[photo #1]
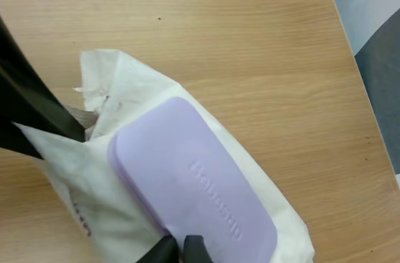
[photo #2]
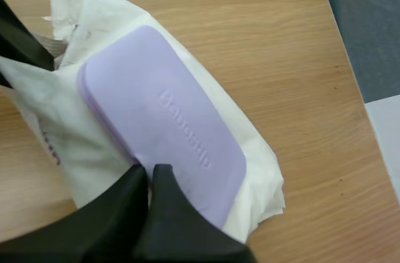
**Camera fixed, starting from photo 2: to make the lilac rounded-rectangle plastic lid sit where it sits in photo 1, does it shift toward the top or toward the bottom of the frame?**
toward the bottom

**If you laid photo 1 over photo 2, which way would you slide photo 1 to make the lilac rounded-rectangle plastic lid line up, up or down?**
up

